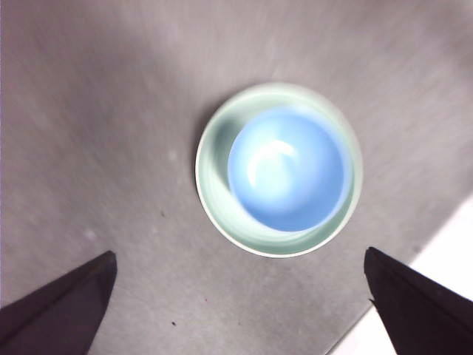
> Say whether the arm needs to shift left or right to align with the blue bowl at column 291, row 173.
Right.
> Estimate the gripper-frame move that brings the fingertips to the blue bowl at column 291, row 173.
61 mm right, 70 mm down, 288 mm forward.
